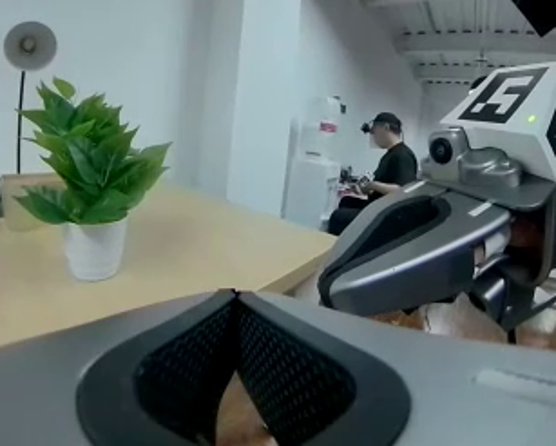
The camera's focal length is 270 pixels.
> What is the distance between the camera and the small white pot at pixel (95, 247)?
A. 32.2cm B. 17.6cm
A
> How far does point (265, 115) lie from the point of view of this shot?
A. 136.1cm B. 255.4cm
A
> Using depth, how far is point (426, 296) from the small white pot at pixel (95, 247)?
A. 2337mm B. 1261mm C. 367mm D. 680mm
C
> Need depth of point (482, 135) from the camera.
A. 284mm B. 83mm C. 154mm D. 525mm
C
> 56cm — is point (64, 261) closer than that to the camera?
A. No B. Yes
B
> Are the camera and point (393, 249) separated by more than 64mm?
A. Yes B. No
A
